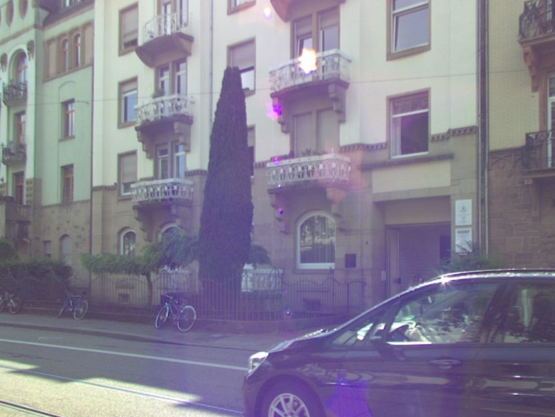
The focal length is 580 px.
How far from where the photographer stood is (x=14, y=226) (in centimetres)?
3153

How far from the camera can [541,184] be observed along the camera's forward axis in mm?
16465

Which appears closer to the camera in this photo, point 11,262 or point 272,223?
point 272,223

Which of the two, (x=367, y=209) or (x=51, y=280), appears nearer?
(x=367, y=209)

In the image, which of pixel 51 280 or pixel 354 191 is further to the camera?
pixel 51 280

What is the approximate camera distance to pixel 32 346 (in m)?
12.9

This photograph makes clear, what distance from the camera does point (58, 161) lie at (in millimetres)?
32045

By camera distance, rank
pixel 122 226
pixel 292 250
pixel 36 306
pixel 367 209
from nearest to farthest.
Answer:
pixel 367 209 → pixel 292 250 → pixel 36 306 → pixel 122 226

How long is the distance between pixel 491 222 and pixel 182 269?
33.5 feet

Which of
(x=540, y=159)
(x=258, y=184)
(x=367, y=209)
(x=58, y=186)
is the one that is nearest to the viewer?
(x=540, y=159)

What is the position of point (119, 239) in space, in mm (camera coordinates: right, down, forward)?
(-7804, 1516, 28505)

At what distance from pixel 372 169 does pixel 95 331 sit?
1010 centimetres

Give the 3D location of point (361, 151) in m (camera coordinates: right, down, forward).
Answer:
(2.85, -1.86, 19.97)

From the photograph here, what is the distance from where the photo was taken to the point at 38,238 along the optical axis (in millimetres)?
32387

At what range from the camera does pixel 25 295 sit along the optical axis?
80.8 ft

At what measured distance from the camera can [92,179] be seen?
29576mm

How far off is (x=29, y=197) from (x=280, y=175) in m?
18.3

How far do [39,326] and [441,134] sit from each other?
546 inches

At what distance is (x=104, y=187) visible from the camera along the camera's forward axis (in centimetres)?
2907

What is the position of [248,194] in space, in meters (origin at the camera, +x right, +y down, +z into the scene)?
(-0.84, -0.36, 16.95)

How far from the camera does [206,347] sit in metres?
13.3

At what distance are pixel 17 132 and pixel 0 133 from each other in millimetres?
1281

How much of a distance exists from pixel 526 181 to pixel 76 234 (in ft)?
74.1
